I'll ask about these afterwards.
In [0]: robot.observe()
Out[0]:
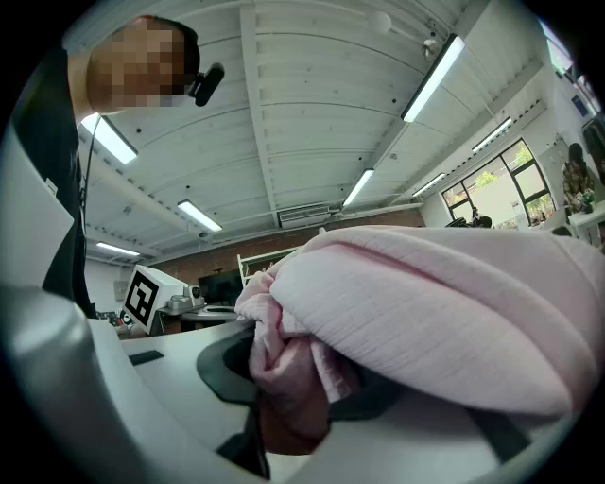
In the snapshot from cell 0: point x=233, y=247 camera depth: 14.1 ft
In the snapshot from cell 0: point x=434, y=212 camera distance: 14.4 ft
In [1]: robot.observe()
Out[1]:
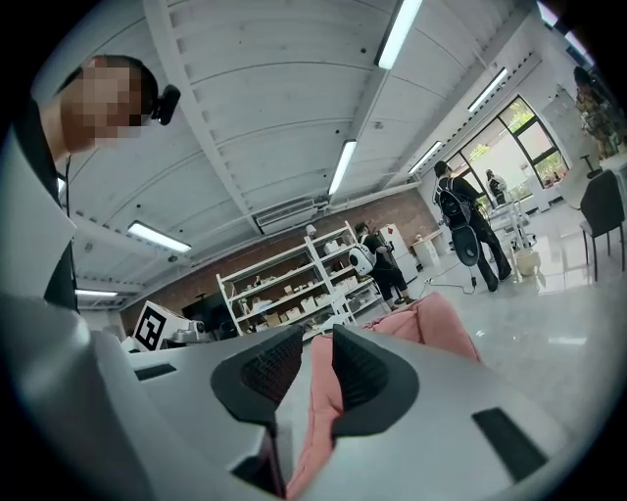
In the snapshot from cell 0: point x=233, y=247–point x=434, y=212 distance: 24.6 ft
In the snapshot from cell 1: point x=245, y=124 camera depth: 4.3 ft
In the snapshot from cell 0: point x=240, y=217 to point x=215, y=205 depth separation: 2.9 ft
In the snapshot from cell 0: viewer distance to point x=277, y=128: 5.2 ft
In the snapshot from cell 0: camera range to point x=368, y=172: 7.8 ft
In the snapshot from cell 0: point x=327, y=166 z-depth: 8.6 ft
